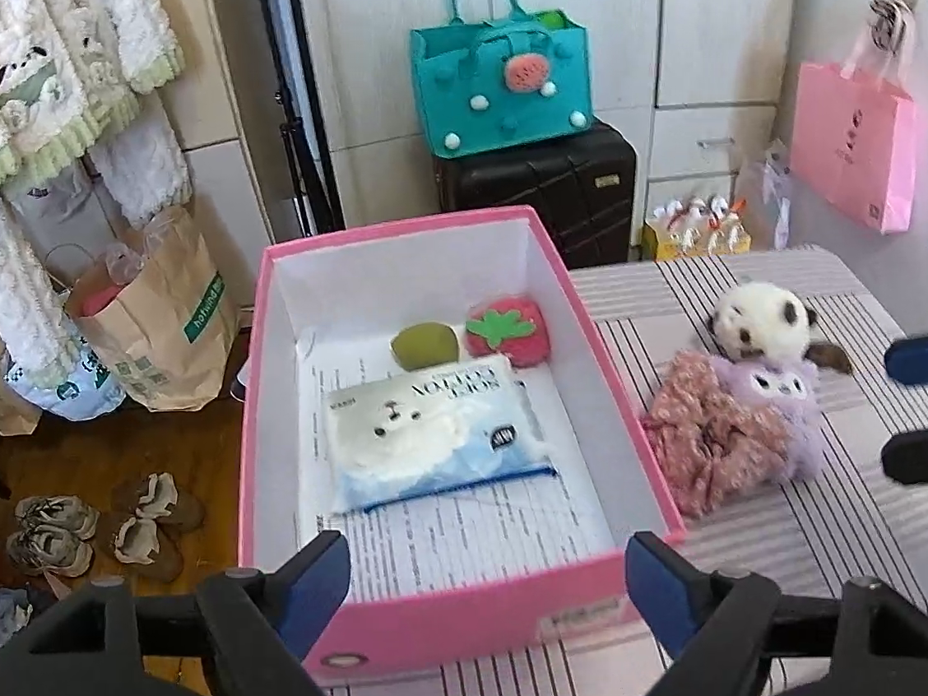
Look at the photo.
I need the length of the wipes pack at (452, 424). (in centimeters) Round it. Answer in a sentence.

Taking its longest dimension, the wipes pack at (452, 424) measures about 13 centimetres.

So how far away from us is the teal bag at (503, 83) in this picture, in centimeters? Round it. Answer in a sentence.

The camera is separated from the teal bag at (503, 83) by 91 centimetres.

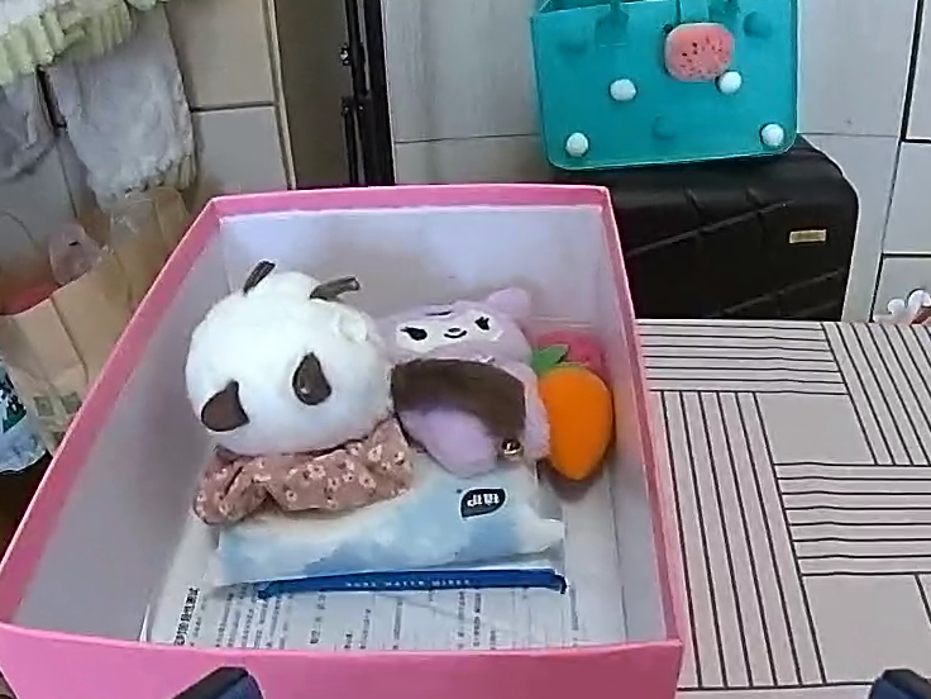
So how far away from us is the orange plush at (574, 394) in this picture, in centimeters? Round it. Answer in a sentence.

The camera is separated from the orange plush at (574, 394) by 42 centimetres.

